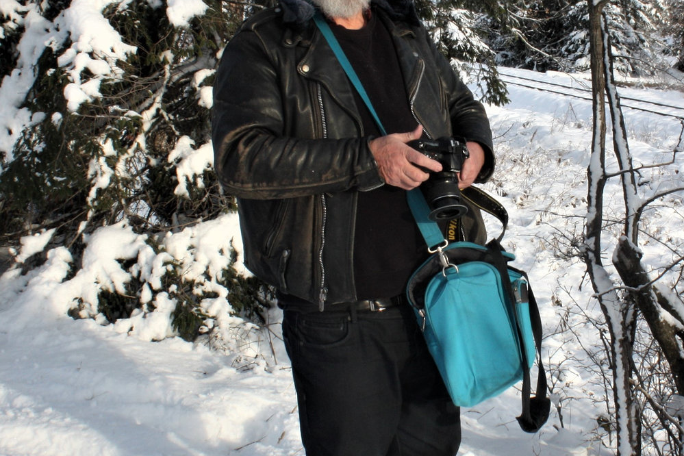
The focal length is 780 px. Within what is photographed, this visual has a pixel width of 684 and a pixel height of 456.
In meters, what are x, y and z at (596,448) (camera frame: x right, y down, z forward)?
(1.20, 1.04, 3.56)

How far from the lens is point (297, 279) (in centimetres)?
206

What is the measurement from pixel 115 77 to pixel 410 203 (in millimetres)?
2680

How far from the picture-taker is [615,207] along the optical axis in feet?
28.5

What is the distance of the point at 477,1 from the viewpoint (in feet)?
16.5

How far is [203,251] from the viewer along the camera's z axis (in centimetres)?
477

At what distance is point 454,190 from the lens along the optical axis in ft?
6.39

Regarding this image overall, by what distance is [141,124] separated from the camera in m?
4.57

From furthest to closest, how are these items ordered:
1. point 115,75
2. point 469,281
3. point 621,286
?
point 115,75 > point 621,286 > point 469,281

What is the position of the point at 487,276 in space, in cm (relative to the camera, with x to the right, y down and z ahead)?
(39, 13, 207)

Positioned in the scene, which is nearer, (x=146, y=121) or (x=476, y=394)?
(x=476, y=394)

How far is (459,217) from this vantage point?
7.30ft

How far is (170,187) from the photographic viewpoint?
4.93m

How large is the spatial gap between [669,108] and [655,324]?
10.0 m

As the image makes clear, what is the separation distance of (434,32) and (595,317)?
2383mm

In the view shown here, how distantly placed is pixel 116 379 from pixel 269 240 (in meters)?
2.25

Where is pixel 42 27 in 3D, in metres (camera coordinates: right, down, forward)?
(-1.65, -1.13, 4.73)

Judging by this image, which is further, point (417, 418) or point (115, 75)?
point (115, 75)

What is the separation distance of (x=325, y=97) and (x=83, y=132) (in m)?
2.59

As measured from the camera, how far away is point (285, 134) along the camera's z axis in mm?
2112

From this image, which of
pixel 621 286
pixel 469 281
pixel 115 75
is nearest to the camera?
pixel 469 281

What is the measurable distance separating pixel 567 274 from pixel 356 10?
16.0ft

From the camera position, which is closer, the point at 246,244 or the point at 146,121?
the point at 246,244
